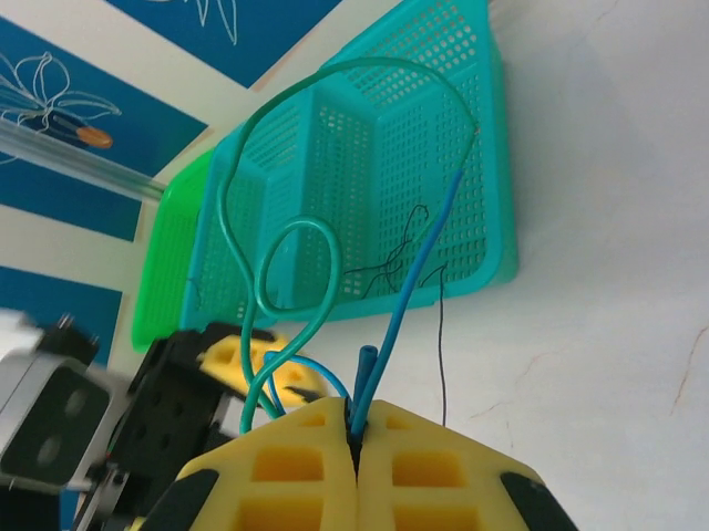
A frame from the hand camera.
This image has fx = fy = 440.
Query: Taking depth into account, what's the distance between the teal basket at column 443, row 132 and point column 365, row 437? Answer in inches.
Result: approx 19.7 in
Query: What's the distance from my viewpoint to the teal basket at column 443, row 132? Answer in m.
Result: The depth is 0.524 m.
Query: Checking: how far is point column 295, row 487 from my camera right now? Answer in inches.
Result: It's 2.3 in away.
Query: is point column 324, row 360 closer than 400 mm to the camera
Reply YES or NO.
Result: NO
